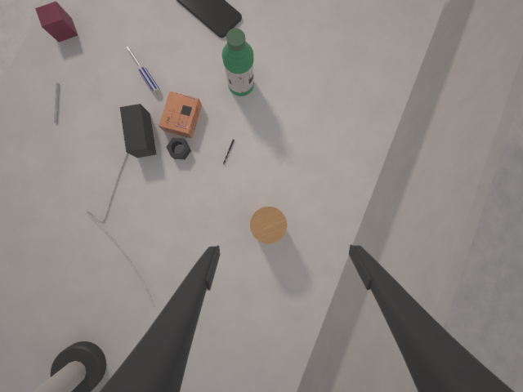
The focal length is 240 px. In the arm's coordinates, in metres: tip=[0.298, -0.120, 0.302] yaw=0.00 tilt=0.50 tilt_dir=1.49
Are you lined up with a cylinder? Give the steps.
Cylinder: at (268, 225)
Going straight down, the gripper lands at: (266, 230)
Error right in the image ≈ 0.003 m
Error up in the image ≈ 0.009 m
Image right, in the arm's axes = (cos(yaw), sin(yaw)) = (cos(0.00), sin(0.00)) = (1.000, 0.000)
Image up, in the arm's axes = (-sin(yaw), cos(yaw)) = (0.000, 1.000)
Move = error right × image right + error up × image up = 0.003 × (1.000, 0.000) + 0.009 × (0.000, 1.000) = (0.003, 0.009) m
Goal = tip + move = (0.298, -0.120) + (0.003, 0.009) = (0.301, -0.111) m
Distance to move = √(0.003² + 0.009²) = 0.009 m
Lined up (within 0.02 m)? 0.009 < 0.02, so yes
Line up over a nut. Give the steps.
Nut: at (173, 145)
Going straight down, the gripper lands at: (266, 230)
Error right in the image ≈ -0.183 m
Error up in the image ≈ 0.166 m
Image right, in the arm's axes = (cos(yaw), sin(yaw)) = (cos(0.00), sin(0.00)) = (1.000, 0.000)
Image up, in the arm's axes = (-sin(yaw), cos(yaw)) = (0.000, 1.000)
Move = error right × image right + error up × image up = -0.183 × (1.000, 0.000) + 0.166 × (0.000, 1.000) = (-0.183, 0.166) m
Goal = tip + move = (0.298, -0.120) + (-0.183, 0.166) = (0.115, 0.046) m
Distance to move = √((-0.183)² + 0.166²) = 0.247 m
Already lined up (within 0.02 m)? 0.247 ≥ 0.02, so no
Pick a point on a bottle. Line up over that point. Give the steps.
Bottle: at (239, 63)
Going straight down, the gripper lands at: (266, 230)
Error right in the image ≈ -0.045 m
Error up in the image ≈ 0.282 m
Image right, in the arm's axes = (cos(yaw), sin(yaw)) = (cos(0.00), sin(0.00)) = (1.000, 0.000)
Image up, in the arm's axes = (-sin(yaw), cos(yaw)) = (0.000, 1.000)
Move = error right × image right + error up × image up = -0.045 × (1.000, 0.000) + 0.282 × (0.000, 1.000) = (-0.045, 0.282) m
Goal = tip + move = (0.298, -0.120) + (-0.045, 0.282) = (0.253, 0.162) m
Distance to move = √((-0.045)² + 0.282²) = 0.286 m
Already lined up (within 0.02 m)? 0.286 ≥ 0.02, so no
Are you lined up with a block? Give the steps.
Block: at (137, 131)
Going straight down, the gripper lands at: (266, 230)
Error right in the image ≈ -0.239 m
Error up in the image ≈ 0.184 m
Image right, in the arm's axes = (cos(yaw), sin(yaw)) = (cos(0.00), sin(0.00)) = (1.000, 0.000)
Image up, in the arm's axes = (-sin(yaw), cos(yaw)) = (0.000, 1.000)
Move = error right × image right + error up × image up = -0.239 × (1.000, 0.000) + 0.184 × (0.000, 1.000) = (-0.239, 0.184) m
Goal = tip + move = (0.298, -0.120) + (-0.239, 0.184) = (0.059, 0.064) m
Distance to move = √((-0.239)² + 0.184²) = 0.302 m
Lined up (within 0.02 m)? 0.302 ≥ 0.02, so no
